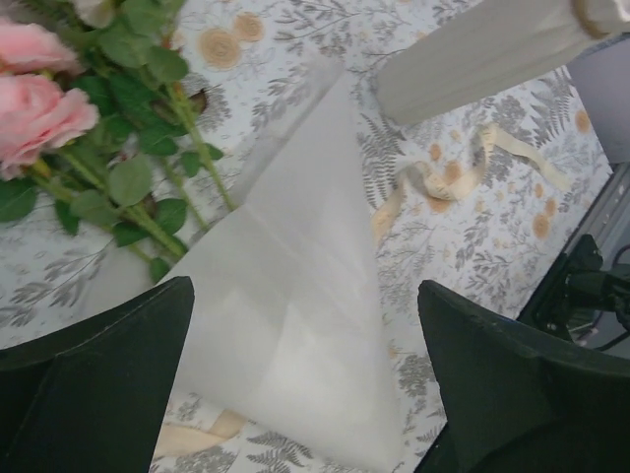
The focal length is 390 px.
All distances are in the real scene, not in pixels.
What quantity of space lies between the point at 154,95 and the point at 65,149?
0.285 ft

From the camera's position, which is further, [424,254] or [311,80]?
[424,254]

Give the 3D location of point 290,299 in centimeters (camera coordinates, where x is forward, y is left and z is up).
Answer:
(33.3, 1.4, -5.1)

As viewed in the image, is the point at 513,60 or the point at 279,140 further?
the point at 279,140

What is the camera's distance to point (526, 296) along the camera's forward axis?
0.582 meters

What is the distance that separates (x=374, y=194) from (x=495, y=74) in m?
0.174

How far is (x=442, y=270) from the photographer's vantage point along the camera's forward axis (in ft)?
1.655

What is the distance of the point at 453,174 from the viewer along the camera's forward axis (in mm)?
515

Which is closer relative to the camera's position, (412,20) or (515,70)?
(515,70)

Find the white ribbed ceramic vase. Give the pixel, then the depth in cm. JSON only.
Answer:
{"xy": [482, 54], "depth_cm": 33.0}

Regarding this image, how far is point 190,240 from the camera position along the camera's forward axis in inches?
14.21

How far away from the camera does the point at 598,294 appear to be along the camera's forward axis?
1.888ft

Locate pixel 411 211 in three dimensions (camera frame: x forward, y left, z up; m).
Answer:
(0.481, -0.130, 0.036)

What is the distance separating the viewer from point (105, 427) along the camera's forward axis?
8.8cm

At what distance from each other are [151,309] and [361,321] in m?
0.270

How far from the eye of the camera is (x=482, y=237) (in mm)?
540

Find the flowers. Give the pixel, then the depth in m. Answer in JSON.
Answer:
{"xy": [59, 108], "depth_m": 0.250}

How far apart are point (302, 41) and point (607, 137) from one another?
630 mm

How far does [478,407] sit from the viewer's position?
0.097 m
